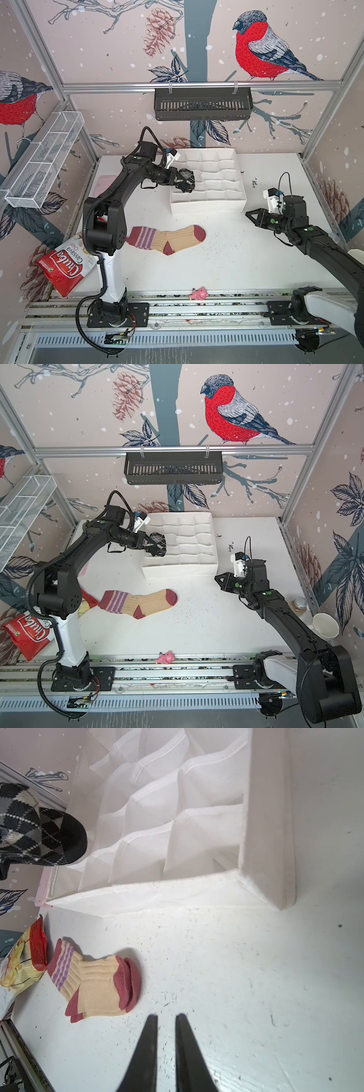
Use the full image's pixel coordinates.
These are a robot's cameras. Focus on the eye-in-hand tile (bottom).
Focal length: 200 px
1. What is the current distance between the fingertips and the rolled black-grey-white argyle sock at (26, 826)? In mm, please. Leave out the unit.
251
